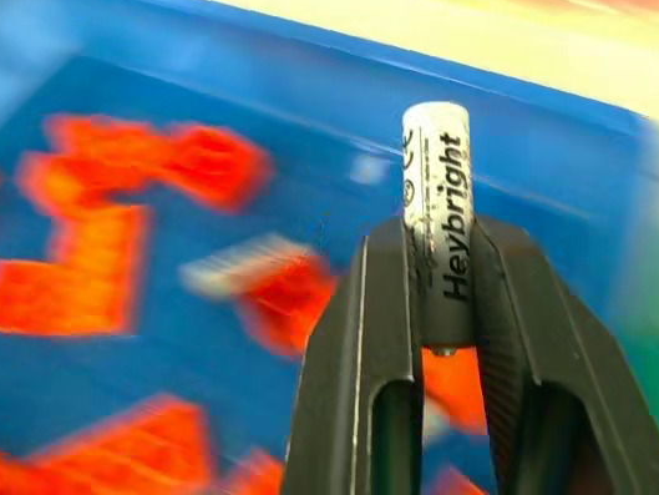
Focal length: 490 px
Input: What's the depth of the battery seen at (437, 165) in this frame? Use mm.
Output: 91
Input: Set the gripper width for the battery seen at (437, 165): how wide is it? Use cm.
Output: 1.2
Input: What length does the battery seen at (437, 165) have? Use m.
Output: 0.046
